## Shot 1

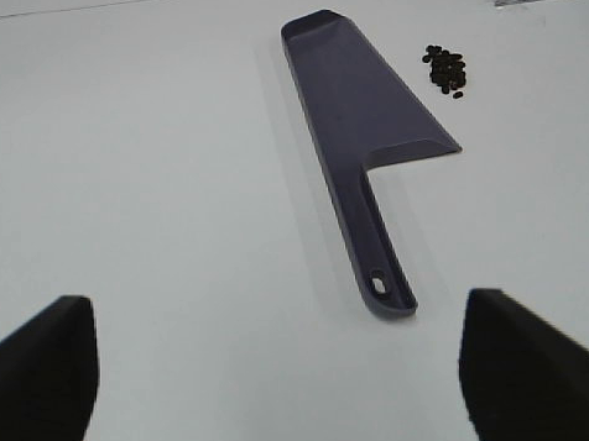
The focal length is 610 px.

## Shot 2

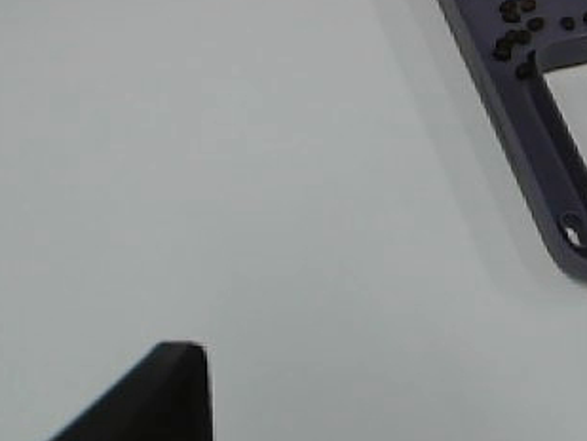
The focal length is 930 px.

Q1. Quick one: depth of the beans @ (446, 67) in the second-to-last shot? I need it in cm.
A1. 55.2

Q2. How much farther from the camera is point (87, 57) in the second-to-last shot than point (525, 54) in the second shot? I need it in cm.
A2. 10.2

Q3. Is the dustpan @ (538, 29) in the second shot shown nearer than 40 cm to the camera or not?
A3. No

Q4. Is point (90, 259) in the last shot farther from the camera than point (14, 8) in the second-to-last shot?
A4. No

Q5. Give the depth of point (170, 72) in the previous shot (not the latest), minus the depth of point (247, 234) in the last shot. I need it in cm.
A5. 12.3

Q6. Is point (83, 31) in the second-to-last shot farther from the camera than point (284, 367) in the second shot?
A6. Yes

